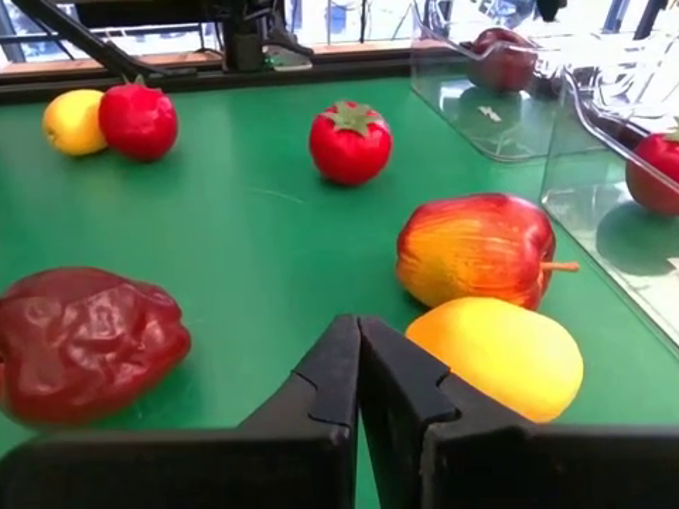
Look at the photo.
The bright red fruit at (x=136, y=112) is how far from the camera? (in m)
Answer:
~0.399 meters
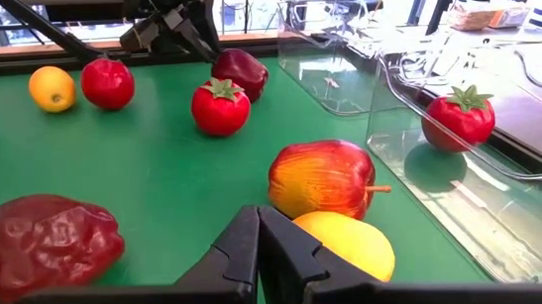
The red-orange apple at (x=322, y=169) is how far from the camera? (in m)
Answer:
~0.247 meters
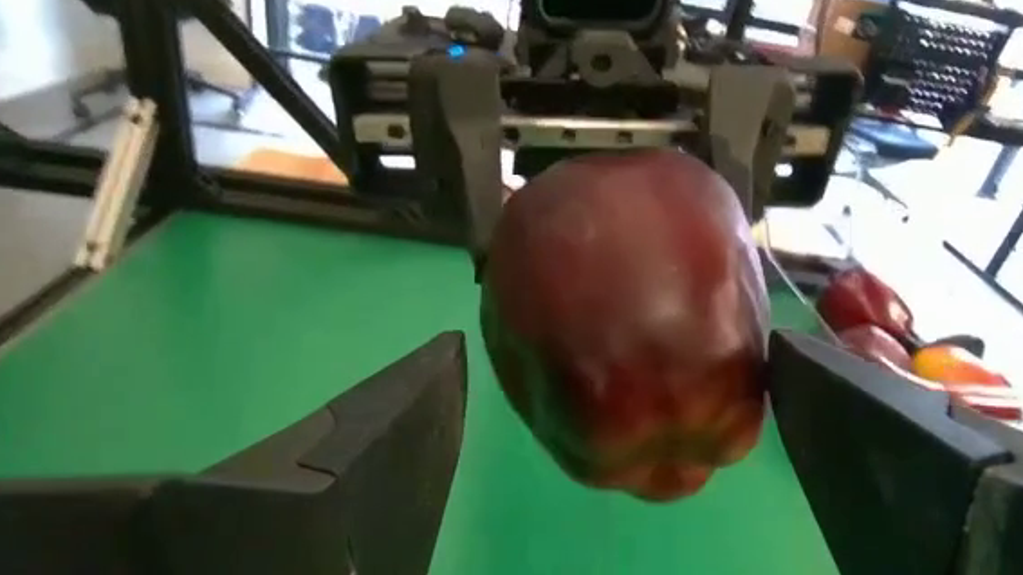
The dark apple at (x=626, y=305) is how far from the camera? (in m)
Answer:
~0.105 meters
